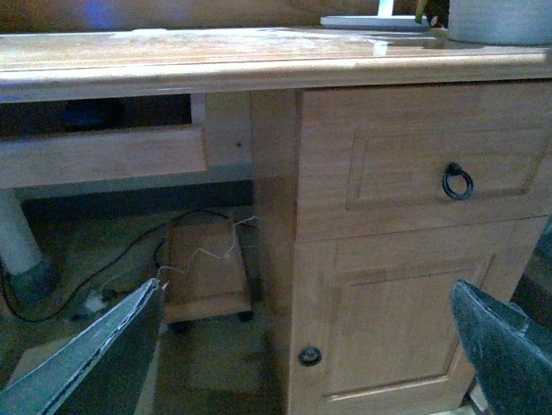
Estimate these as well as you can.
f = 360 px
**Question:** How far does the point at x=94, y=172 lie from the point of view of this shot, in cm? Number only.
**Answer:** 37.2

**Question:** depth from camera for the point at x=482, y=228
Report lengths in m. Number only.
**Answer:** 0.514

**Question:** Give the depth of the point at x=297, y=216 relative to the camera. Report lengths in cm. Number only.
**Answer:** 44.7

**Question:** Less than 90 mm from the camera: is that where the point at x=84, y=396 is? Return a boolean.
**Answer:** true

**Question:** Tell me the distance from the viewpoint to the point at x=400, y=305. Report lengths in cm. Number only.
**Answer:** 57.1

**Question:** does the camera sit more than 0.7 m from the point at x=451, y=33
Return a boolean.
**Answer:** false

